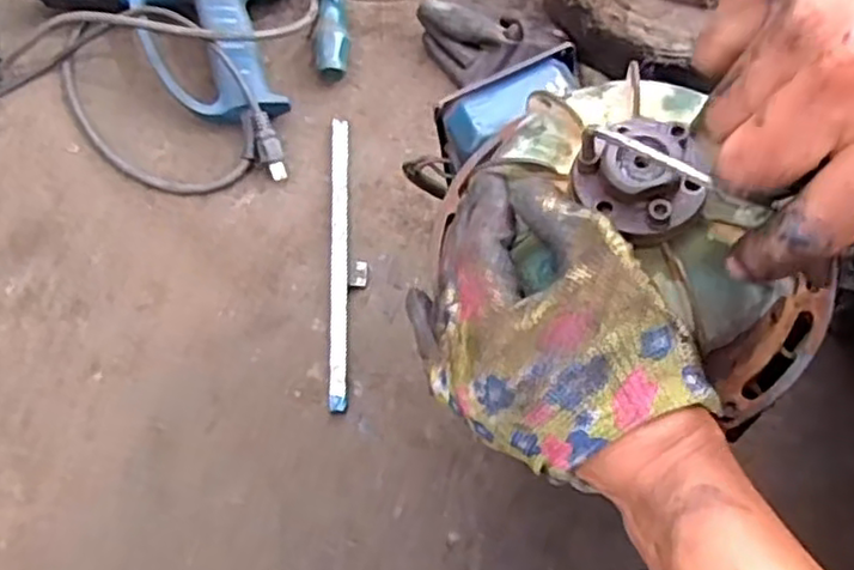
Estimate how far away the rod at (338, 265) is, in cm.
64.9
